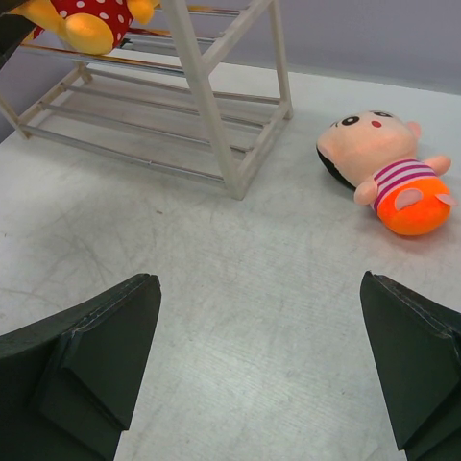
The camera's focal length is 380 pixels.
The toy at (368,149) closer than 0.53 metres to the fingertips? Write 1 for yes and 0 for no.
1
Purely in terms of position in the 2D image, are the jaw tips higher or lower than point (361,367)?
higher
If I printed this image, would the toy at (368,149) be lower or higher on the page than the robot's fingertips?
higher
